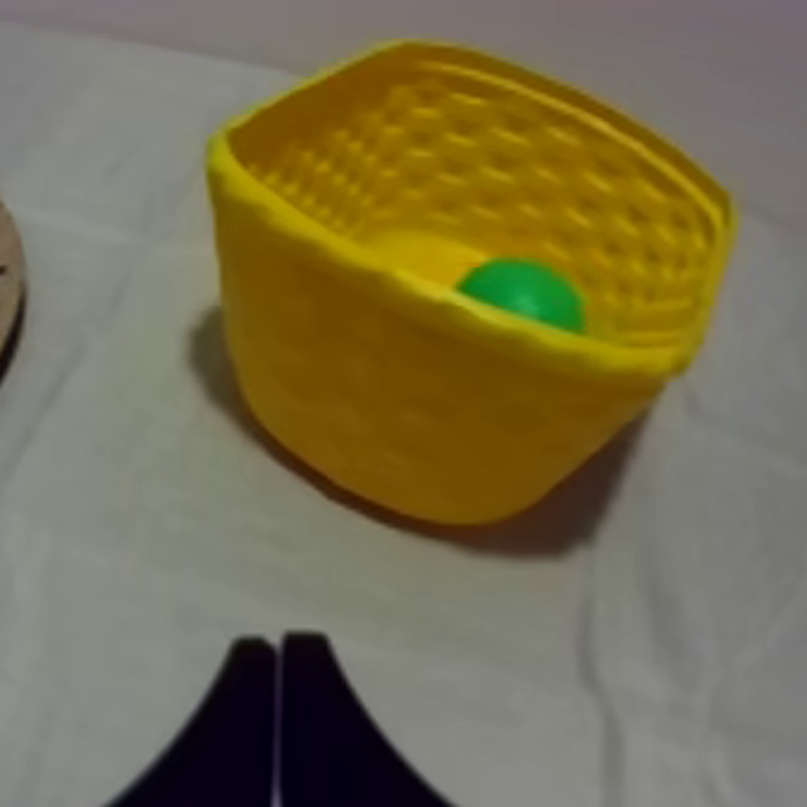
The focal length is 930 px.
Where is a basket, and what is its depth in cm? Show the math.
Position in the image: (407, 392)
Edges: (206, 163), (658, 390)
Size in the image = sqrt((658 - 206)^2 + (390 - 163)^2) = 506 px
Actual size: about 16.3 cm
Distance from the camera = focal length * actual size / size in the image = 930 * 16.3 / 506 = 30.0 cm
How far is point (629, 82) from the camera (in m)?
0.572
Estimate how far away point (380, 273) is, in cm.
26.7
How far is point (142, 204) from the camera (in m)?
0.459
